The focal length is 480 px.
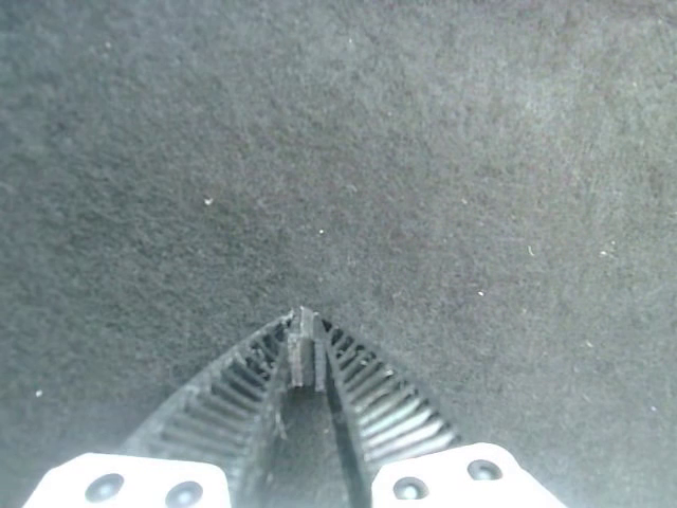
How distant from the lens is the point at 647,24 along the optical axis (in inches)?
5.47

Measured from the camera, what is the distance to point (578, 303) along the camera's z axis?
13.4 cm

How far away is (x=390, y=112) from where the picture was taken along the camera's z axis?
0.126 m

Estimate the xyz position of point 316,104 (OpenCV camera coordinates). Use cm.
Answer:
(-0.4, -3.7, 12.3)

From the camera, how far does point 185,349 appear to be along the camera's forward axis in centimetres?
12.3

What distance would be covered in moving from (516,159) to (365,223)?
0.046m

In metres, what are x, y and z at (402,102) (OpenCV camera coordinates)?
(0.018, -0.038, 0.126)

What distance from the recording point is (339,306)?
123 mm

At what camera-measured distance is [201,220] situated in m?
0.118

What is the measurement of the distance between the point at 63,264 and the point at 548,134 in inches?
5.18

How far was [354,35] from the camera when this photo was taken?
4.91 inches

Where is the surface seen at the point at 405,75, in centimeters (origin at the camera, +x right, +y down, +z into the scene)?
(1.9, -4.5, 12.7)

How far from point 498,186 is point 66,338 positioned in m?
0.118

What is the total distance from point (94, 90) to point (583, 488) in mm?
167

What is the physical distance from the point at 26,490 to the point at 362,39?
5.46 inches

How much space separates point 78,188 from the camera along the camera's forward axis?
4.70 inches

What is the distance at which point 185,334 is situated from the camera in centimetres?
12.3
